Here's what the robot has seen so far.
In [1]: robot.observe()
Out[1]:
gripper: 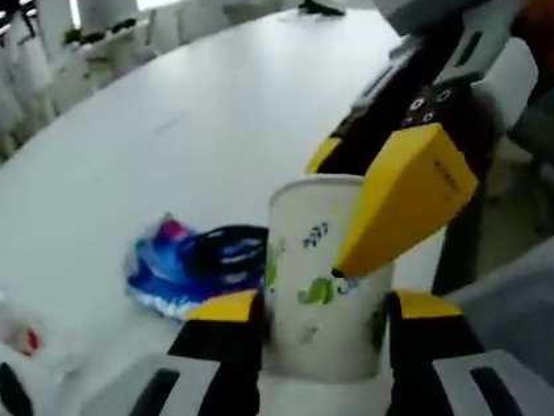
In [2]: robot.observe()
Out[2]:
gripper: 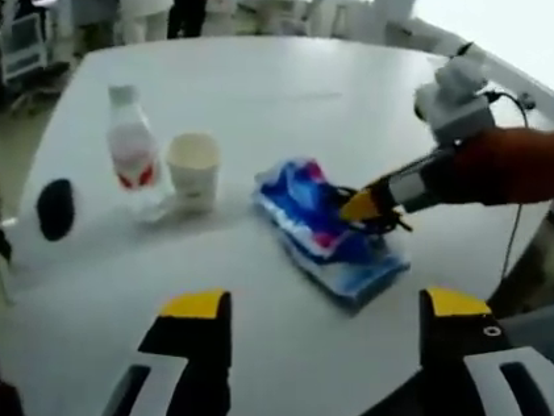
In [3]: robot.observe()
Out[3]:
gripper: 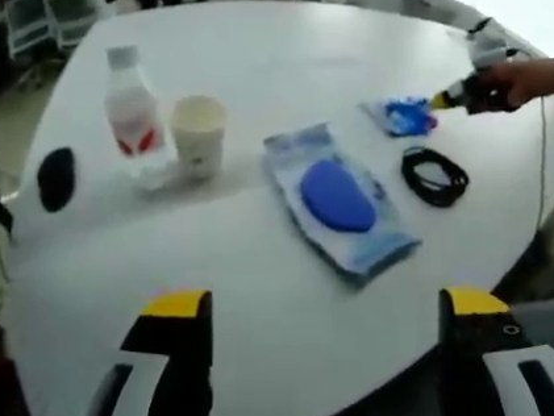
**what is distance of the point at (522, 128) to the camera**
~55.3 centimetres

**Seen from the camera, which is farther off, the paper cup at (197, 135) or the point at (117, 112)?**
the paper cup at (197, 135)

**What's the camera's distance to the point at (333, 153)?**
~38.1 centimetres

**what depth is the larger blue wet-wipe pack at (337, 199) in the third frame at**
~33.0 centimetres

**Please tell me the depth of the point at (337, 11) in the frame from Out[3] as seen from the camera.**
~93.6 centimetres

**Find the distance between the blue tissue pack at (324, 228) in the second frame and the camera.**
~33.4 centimetres

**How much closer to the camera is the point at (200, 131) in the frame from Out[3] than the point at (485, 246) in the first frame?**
80.8 centimetres

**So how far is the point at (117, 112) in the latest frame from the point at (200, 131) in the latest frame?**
~9.1 centimetres

